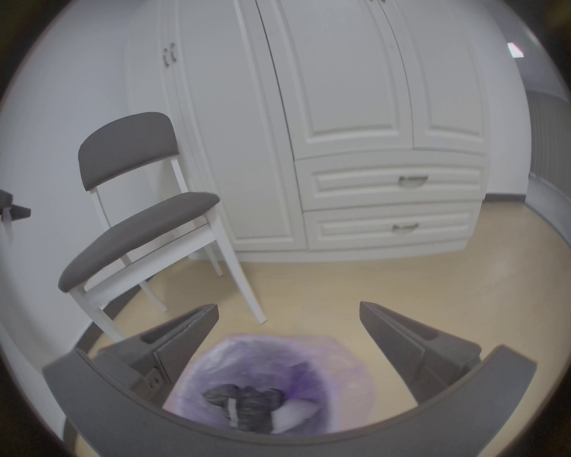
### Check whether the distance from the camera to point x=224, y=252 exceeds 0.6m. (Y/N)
N

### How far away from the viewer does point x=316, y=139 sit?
~43.8cm

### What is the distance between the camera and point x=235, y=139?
~48.5cm

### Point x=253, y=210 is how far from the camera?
~62.0cm

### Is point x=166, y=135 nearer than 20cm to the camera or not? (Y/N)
N

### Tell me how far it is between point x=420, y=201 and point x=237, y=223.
~74.2cm

